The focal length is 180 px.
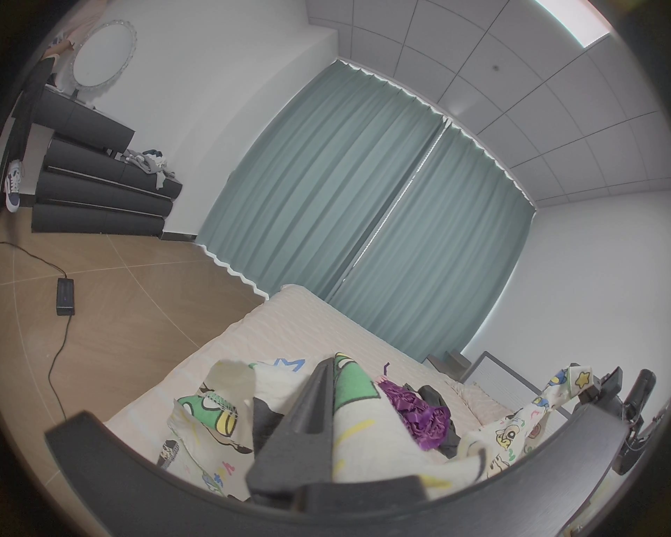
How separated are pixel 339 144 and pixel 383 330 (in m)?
1.967

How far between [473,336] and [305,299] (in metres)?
2.012

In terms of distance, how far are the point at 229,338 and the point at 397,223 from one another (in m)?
1.644

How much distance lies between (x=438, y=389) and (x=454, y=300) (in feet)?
3.373

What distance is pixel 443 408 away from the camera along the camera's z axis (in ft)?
1.740

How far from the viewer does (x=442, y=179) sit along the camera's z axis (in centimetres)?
162.2

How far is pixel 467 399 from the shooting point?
101.0 cm

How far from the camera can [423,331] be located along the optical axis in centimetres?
177.3

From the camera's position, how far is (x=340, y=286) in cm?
173.3

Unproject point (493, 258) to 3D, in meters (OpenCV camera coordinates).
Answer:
(1.835, -0.111, 1.674)

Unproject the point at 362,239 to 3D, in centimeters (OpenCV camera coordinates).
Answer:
(26.6, -27.5, 170.0)

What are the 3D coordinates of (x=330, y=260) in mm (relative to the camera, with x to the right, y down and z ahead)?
(-44, -72, 1741)

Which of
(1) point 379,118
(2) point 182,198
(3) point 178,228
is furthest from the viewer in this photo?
(1) point 379,118

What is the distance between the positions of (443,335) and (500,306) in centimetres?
78.6

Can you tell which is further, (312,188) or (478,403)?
(312,188)

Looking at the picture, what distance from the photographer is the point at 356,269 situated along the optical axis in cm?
172.4

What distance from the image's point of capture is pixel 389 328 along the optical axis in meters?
1.775

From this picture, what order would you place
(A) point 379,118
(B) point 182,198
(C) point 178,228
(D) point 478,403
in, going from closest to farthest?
(D) point 478,403 < (B) point 182,198 < (C) point 178,228 < (A) point 379,118

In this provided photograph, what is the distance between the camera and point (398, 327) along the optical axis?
1773mm

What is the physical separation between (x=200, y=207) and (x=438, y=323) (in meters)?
2.803

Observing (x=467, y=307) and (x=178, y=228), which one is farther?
(x=467, y=307)

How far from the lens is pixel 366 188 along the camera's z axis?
166.2 centimetres
